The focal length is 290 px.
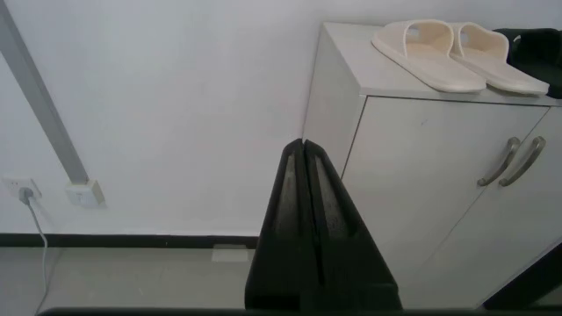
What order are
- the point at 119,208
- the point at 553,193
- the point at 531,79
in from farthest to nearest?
1. the point at 119,208
2. the point at 553,193
3. the point at 531,79

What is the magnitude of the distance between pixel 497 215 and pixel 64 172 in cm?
107.1

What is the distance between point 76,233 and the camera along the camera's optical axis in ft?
3.197

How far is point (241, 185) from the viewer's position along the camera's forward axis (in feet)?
2.896

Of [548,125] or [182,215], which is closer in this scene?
[548,125]

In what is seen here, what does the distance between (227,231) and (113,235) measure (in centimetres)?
38.7

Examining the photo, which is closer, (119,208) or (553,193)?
(553,193)

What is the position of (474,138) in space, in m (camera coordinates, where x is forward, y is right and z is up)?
(0.432, 0.296, 0.035)

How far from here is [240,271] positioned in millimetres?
1014

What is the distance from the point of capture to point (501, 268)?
0.723 metres

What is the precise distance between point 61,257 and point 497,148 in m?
1.262

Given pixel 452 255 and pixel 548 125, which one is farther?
pixel 452 255

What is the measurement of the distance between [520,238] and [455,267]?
0.503ft

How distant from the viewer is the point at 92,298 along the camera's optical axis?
90.7 cm

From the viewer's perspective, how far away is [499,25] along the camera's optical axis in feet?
2.141

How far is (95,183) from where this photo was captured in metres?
0.835

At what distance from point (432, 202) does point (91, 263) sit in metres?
1.060

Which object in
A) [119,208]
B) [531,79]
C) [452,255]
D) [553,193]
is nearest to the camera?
[531,79]

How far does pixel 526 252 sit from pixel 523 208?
0.195m

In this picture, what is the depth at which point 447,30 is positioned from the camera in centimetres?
43.9

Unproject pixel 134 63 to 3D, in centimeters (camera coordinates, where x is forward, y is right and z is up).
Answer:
(63.7, -32.1, 21.8)

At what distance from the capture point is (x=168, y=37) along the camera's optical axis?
61.1cm

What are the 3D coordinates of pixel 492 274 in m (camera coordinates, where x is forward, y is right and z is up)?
(0.749, 0.560, -0.297)
